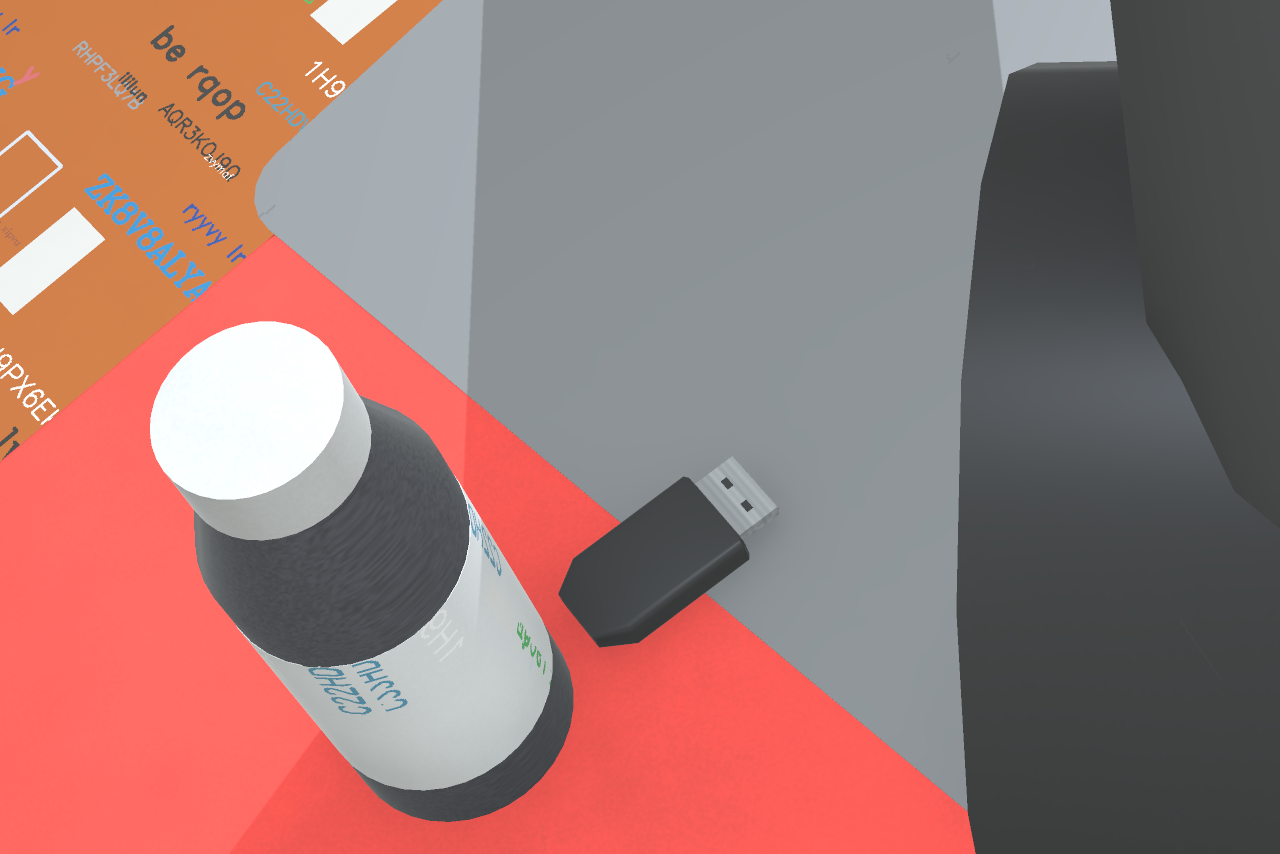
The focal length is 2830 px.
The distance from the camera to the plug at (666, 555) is 506 mm.
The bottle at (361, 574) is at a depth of 428 mm.
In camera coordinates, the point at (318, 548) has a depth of 422 mm.
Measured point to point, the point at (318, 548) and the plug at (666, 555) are 99 mm apart.
